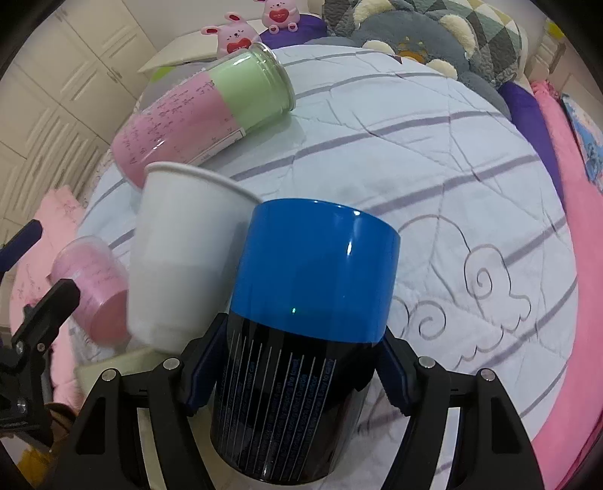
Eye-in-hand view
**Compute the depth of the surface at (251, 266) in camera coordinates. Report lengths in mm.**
82

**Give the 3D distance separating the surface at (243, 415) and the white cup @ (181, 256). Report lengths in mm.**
70

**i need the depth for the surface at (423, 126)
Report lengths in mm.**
145

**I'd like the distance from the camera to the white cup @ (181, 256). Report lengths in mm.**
91

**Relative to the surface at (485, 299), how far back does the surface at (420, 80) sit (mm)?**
43

